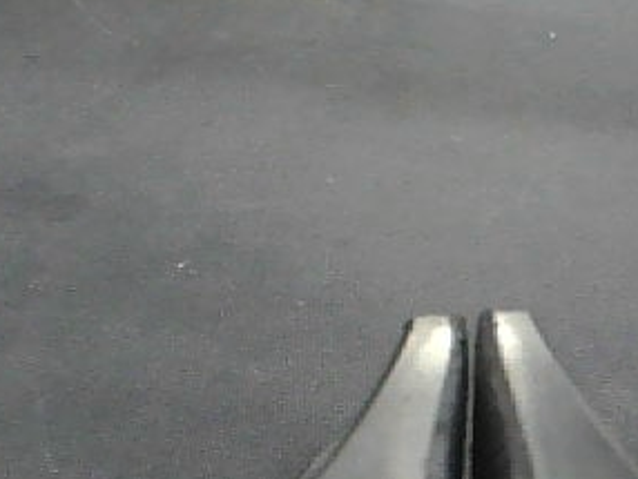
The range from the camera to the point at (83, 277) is 63.6 cm.
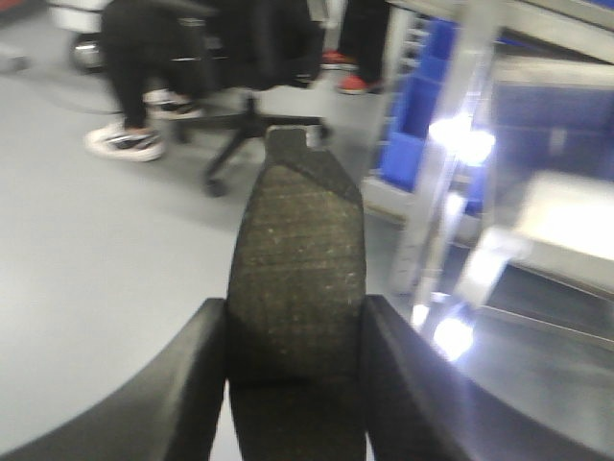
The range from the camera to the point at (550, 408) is 118.5 cm.
